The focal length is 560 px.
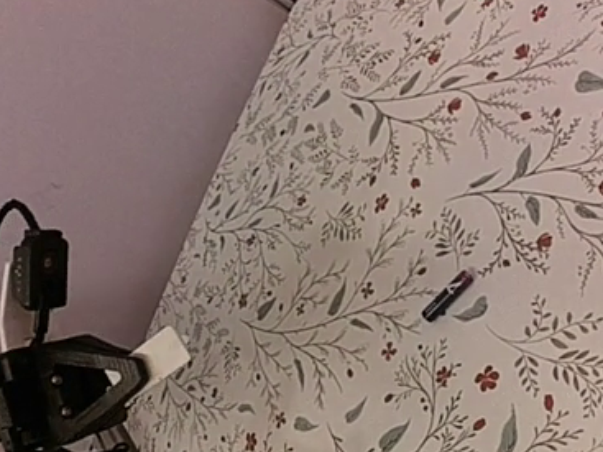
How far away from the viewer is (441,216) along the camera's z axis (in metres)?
0.42

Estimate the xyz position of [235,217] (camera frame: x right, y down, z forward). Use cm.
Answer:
(-8.3, -1.0, 70.5)

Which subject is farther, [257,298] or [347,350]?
[257,298]

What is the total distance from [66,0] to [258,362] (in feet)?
1.90

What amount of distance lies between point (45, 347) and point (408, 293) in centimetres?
25.9

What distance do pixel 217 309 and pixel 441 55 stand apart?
0.38 m

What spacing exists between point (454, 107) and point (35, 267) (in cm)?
34.7

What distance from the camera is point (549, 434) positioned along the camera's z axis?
0.28 metres

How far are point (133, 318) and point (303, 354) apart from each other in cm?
42.0

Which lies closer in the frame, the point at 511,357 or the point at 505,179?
the point at 511,357

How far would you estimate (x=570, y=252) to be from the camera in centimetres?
31.5

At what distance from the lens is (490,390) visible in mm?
325

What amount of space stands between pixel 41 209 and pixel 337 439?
1.784 feet

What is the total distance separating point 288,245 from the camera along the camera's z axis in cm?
57.7

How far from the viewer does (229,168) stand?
0.78m

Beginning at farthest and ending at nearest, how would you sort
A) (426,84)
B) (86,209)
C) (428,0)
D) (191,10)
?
(191,10) → (86,209) → (428,0) → (426,84)

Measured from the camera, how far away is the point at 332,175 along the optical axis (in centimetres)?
56.3

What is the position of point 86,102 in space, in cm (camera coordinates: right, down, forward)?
(-31.0, -17.6, 75.4)

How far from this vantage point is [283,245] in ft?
1.92

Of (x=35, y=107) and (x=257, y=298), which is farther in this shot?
(x=35, y=107)

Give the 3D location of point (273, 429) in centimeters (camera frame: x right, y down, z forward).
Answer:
(-2.5, 18.1, 47.6)

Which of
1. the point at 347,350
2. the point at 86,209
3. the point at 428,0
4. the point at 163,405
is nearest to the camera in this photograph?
the point at 347,350

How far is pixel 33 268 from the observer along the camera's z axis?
1.110ft
